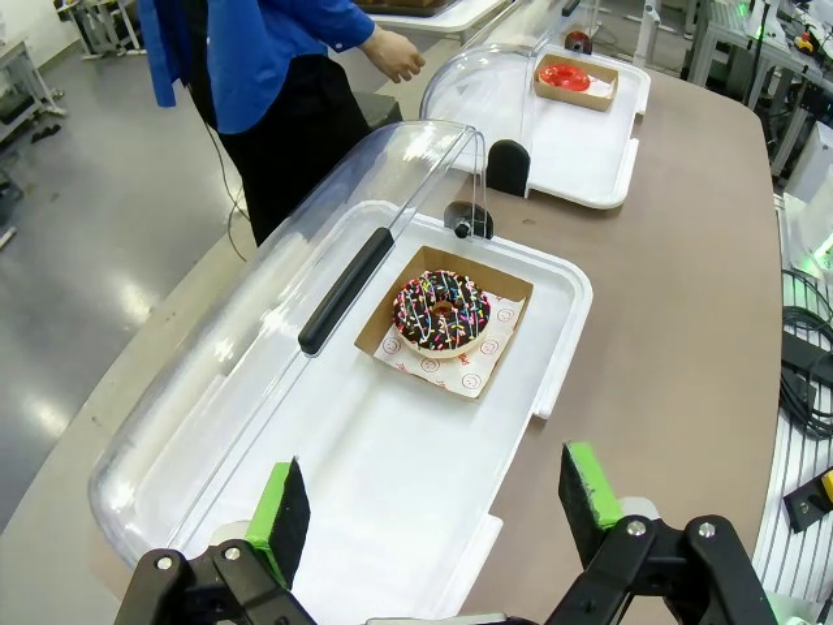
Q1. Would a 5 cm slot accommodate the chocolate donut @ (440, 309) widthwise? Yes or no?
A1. no

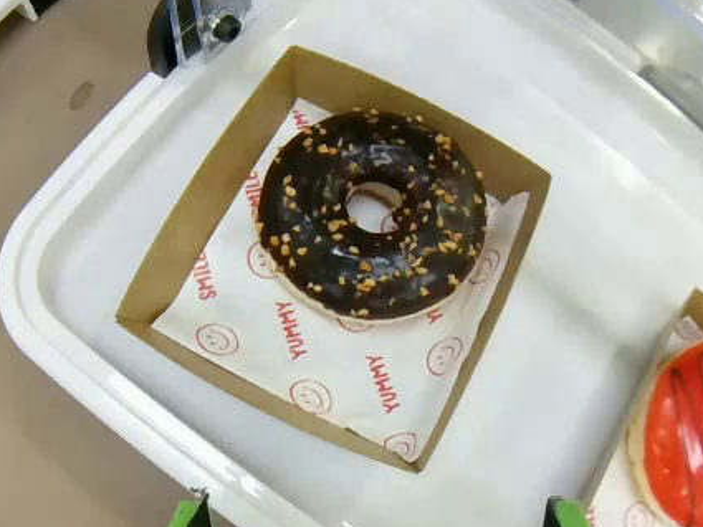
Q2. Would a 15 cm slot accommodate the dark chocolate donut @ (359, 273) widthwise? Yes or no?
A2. yes

